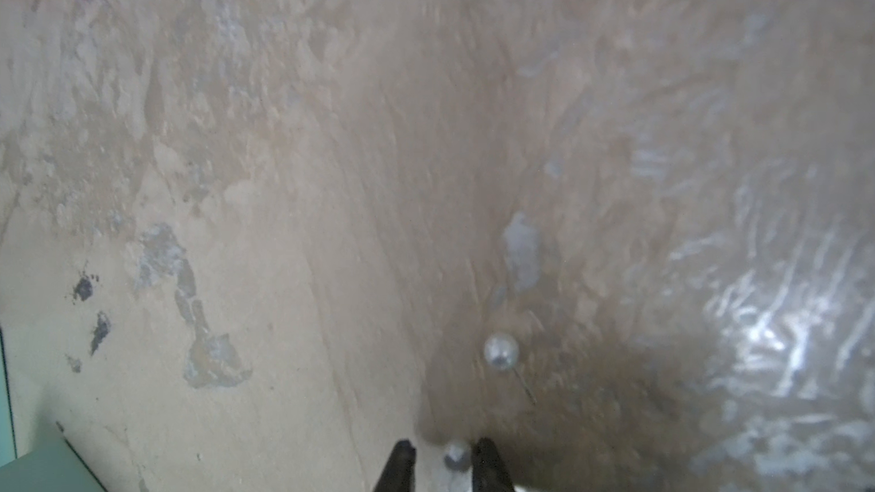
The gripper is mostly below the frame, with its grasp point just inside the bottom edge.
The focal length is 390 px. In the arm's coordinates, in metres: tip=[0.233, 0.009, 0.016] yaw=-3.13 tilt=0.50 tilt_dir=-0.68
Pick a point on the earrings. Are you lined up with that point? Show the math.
Earrings: at (501, 352)
Where the gripper would land: (454, 454)
Offset right in the image ≈ 0.012 m
Offset up in the image ≈ 0.029 m
Image right, in the arm's axes = (cos(yaw), sin(yaw)) = (cos(-3.13), sin(-3.13)) = (-1.000, -0.012)
Image up, in the arm's axes = (-sin(yaw), cos(yaw)) = (0.012, -1.000)
Move = offset right × image right + offset up × image up = 0.012 × (-1.000, -0.012) + 0.029 × (0.012, -1.000) = (-0.012, -0.029) m
Goal = tip + move = (0.233, 0.009) + (-0.012, -0.029) = (0.221, -0.020) m
Distance to move = √((-0.012)² + (-0.029)²) = 0.031 m
Lined up (within 0.02 m)? 0.031 ≥ 0.02, so no
